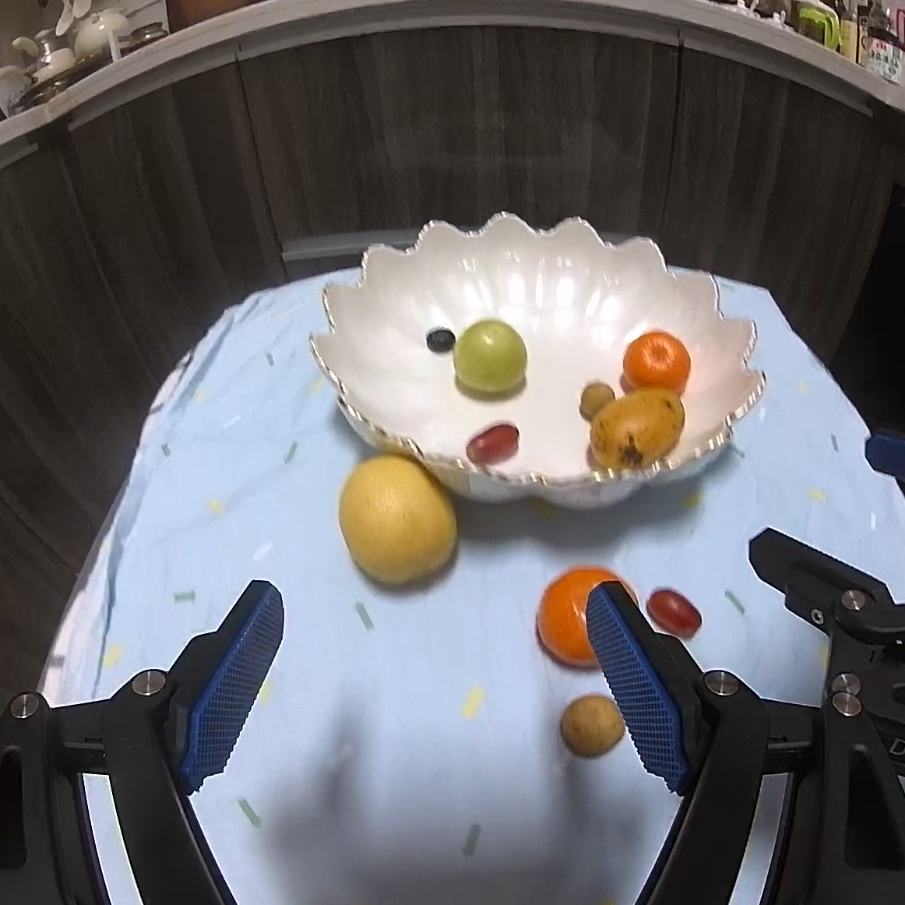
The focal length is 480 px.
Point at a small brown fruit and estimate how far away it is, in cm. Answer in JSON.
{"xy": [592, 724], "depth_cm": 16.3}
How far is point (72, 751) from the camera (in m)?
0.054
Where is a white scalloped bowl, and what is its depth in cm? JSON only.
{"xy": [712, 321], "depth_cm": 28.9}
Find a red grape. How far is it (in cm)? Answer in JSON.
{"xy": [673, 610], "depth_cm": 20.0}
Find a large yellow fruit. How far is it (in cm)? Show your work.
Position in the image: (398, 518)
Edge pixels: (376, 456), (418, 582)
Span in pixels = sqrt((418 - 376)**2 + (582 - 456)**2) = 133 px
Actual span ~ 6.2 cm
Distance from the camera = focal length * actual span / span in pixels = 480 * 6.2 / 133 = 22.4 cm
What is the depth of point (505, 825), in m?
0.152
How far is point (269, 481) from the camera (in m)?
0.280
